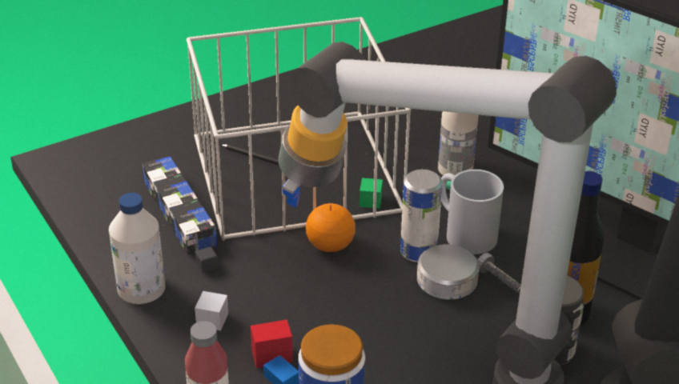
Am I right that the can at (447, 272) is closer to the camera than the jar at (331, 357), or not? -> no
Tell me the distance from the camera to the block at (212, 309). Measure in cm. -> ~161 cm
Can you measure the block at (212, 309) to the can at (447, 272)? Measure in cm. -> ~33 cm
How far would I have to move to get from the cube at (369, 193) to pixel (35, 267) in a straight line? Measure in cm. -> ~136 cm
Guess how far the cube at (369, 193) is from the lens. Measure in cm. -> ~182 cm
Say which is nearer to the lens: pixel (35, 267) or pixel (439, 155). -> pixel (439, 155)
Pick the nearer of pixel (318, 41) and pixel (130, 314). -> pixel (130, 314)
